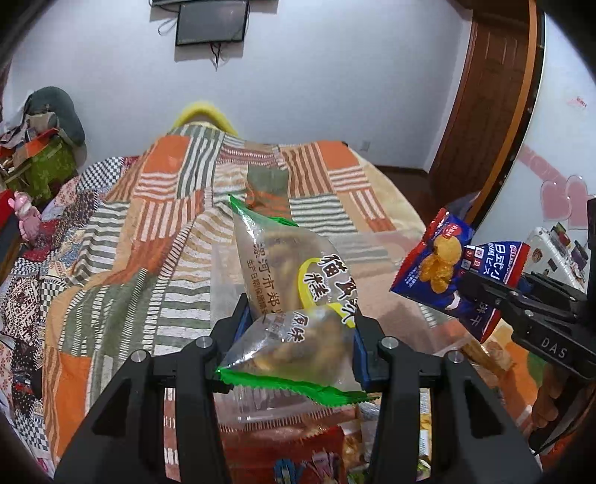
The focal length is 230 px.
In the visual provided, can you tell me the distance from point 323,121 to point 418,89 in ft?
3.082

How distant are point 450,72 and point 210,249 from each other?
7.884 feet

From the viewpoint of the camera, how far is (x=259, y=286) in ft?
0.313

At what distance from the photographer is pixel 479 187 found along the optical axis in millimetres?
1468

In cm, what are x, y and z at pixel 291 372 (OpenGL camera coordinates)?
(-0.2, -4.6, -7.1)

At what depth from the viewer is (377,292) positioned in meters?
0.279

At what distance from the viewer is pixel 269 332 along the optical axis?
80 mm

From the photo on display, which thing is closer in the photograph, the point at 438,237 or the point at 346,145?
the point at 438,237

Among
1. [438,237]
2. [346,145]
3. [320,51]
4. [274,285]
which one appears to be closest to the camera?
[274,285]

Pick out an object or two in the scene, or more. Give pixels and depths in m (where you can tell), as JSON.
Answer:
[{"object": "wooden door", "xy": [488, 111]}, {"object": "red snack pack", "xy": [291, 458]}, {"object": "striped patchwork blanket", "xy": [156, 231], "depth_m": 0.422}, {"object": "clear plastic bin", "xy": [376, 238]}]

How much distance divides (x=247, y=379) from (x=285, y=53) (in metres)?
1.557

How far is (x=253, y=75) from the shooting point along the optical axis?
3.663 ft

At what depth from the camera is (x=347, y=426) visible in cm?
14.8

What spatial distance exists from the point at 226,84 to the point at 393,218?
4.148ft

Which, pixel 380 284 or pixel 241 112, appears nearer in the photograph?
pixel 380 284

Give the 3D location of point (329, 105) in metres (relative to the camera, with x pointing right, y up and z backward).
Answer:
(0.213, 0.956, -1.406)

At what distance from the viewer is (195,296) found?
25.8 centimetres

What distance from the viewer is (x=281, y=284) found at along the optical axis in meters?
0.094
